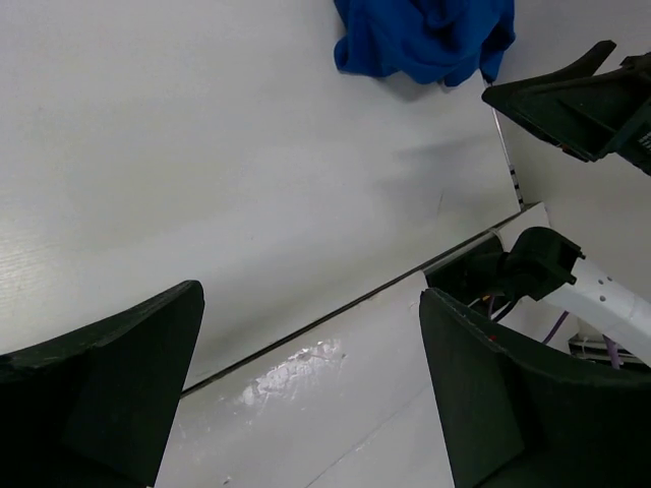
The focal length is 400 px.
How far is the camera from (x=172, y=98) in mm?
378

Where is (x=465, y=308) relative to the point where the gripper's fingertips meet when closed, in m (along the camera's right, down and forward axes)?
(0.047, 0.001, -0.033)

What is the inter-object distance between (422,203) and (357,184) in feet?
0.401

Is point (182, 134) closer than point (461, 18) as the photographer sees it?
Yes

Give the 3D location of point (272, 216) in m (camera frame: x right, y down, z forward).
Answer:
(-0.057, -0.034, 0.427)

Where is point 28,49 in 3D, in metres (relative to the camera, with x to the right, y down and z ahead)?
(-0.236, -0.158, 0.315)

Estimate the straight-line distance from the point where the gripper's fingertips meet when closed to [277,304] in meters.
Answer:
0.275

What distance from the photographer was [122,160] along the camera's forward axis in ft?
1.134

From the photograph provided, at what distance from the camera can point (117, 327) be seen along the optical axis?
0.097 m

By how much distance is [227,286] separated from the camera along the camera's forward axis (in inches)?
15.29

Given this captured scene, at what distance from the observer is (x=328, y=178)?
0.478m

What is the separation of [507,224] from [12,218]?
0.684 m

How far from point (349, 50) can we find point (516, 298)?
389 millimetres

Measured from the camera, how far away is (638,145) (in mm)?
332

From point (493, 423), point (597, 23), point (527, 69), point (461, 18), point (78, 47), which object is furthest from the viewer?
point (527, 69)

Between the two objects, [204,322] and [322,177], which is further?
[322,177]

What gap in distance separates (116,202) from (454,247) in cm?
46.2

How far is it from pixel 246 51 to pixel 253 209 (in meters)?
0.176

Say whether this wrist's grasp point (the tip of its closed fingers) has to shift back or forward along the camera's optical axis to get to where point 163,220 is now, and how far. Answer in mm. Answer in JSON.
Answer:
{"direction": "forward", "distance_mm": 211}

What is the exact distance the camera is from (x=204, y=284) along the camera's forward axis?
37.6 cm

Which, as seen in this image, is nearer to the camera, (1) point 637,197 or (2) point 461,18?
(2) point 461,18

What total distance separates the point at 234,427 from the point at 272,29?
0.429 meters

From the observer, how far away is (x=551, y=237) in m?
0.507

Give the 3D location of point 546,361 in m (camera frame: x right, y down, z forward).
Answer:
(0.043, 0.022, 0.077)

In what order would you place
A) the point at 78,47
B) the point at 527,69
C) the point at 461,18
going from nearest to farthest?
the point at 78,47 < the point at 461,18 < the point at 527,69

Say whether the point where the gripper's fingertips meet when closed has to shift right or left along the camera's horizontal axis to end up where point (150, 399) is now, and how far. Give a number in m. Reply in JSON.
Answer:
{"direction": "left", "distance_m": 0.041}

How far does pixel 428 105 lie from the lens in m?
0.613
